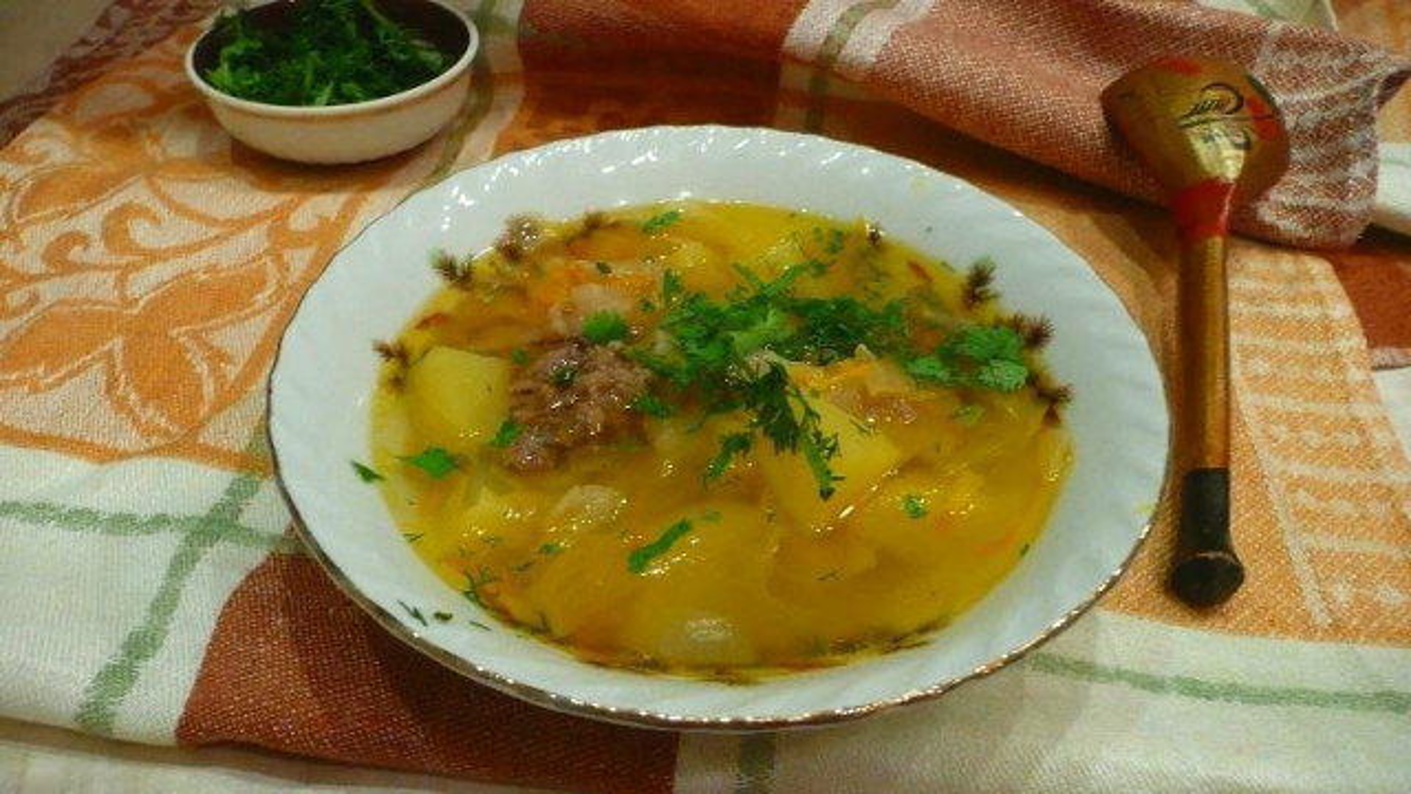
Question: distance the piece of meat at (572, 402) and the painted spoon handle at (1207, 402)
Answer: approx. 158 mm

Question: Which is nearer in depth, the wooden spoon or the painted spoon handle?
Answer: the painted spoon handle

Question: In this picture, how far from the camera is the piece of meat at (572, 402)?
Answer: approx. 363 mm

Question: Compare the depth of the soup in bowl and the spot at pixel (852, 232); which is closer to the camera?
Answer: the soup in bowl

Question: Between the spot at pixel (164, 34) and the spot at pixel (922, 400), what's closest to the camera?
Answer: the spot at pixel (922, 400)

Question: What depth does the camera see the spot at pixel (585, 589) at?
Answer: approx. 329 mm

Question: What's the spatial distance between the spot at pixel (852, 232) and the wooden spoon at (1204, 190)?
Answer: approx. 109 mm

